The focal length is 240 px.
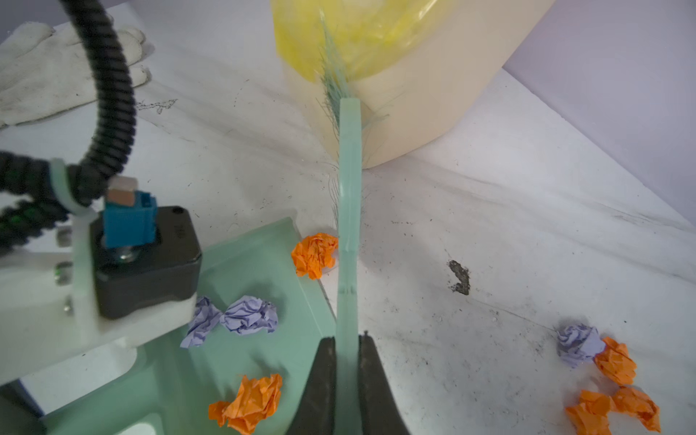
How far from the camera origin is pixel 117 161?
0.08m

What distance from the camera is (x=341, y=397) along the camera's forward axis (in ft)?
0.24

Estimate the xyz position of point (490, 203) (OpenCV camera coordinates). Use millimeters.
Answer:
(166, -6, 276)

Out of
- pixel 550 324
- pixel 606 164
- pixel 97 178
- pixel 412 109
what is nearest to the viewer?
pixel 97 178

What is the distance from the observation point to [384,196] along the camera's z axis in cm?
26.6

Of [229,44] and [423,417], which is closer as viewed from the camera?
[423,417]

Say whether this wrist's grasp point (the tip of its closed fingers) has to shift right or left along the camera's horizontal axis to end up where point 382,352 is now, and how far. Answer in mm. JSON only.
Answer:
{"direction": "right", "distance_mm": 35}

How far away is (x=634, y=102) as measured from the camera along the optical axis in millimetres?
301

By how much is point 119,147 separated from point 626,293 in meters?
0.42

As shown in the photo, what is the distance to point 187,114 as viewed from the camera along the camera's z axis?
0.28 m

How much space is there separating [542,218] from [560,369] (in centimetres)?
14.0

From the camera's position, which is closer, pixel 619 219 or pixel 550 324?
pixel 550 324

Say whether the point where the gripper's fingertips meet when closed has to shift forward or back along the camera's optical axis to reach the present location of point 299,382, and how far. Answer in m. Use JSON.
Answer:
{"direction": "forward", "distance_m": 0.104}

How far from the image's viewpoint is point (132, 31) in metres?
0.31

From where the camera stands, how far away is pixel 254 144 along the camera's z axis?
0.27 meters

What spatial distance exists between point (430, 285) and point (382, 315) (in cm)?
5.5

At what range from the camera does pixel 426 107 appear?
0.666ft

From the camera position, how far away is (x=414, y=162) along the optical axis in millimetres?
286

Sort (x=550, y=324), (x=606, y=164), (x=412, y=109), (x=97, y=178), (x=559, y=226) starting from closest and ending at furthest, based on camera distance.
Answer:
(x=97, y=178), (x=412, y=109), (x=550, y=324), (x=559, y=226), (x=606, y=164)

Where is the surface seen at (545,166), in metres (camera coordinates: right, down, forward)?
(0.250, -0.050, 0.303)

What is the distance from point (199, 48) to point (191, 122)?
0.363ft

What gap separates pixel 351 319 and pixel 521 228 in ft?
0.88

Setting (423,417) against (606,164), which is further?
(606,164)

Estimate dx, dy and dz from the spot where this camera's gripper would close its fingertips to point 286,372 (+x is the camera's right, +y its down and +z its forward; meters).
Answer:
(-0.046, 0.074, 0.106)

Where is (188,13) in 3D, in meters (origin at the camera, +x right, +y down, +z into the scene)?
(-0.213, -0.252, 0.336)

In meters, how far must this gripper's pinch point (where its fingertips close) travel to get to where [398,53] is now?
0.14

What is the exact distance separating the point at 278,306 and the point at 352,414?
6.28 inches
